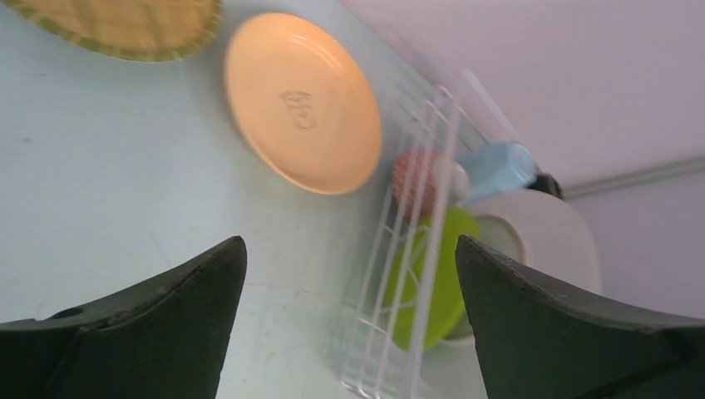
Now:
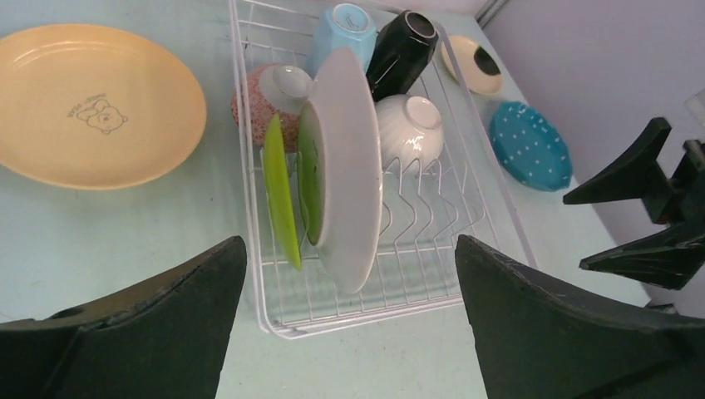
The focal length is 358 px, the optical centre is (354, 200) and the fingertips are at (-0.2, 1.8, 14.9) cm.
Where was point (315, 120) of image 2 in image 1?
[512, 241]
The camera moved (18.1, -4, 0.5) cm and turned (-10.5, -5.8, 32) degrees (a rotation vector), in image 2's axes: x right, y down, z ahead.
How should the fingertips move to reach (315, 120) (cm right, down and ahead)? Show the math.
Same point in image 1: (512, 241)
Lens distortion: small
With the camera's turn undone = (512, 241) rotated by (10.5, 5.8, -32) degrees = (538, 72)
Shift in x = 538 − 315 = 223 px
Pixels from centre = 538 − 354 = 184 px
Depth = (focal length × move right − pixels from centre × move ahead) ÷ shift = (358 × 18.1 − 184 × 0.5) ÷ 223 = (6479.8 − 92) ÷ 223 = 6387.8 ÷ 223 = 28.6 cm
Right of the camera = (x − centre x) × depth ÷ focal length = (315 − 354) × 28.6 ÷ 358 = -3.1 cm
Down from the camera = (y − centre y) × depth ÷ focal length = (120 − 200) × 28.6 ÷ 358 = -6.4 cm
From the fingertips = (right, down, depth) − fingertips = (-3.1, -6.4, 28.6) − (-0.2, 1.8, 14.9) = (-2.9, -8.2, 13.7) cm
Between the fingers? no
